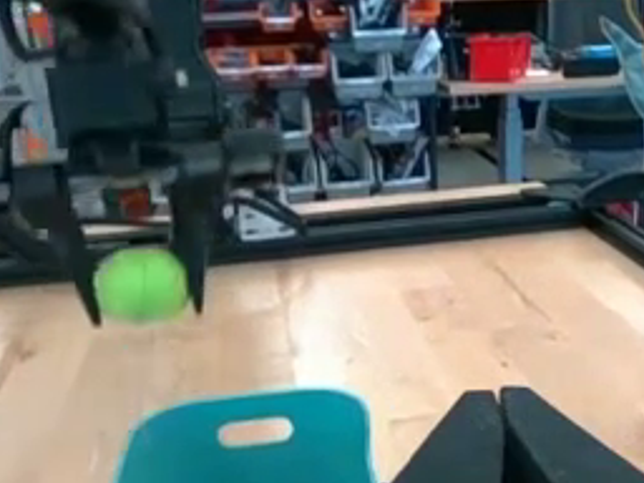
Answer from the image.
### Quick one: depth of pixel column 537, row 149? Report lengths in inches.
Pixel column 537, row 149 sits about 130.3 inches away.

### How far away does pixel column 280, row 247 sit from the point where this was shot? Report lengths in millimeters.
Pixel column 280, row 247 sits about 754 millimeters away.

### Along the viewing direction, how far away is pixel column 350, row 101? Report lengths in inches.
That's 91.8 inches.

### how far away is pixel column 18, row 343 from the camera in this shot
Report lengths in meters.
0.615 meters from the camera.

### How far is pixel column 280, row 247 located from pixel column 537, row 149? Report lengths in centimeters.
Around 274.5 centimeters.

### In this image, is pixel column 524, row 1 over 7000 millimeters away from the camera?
no

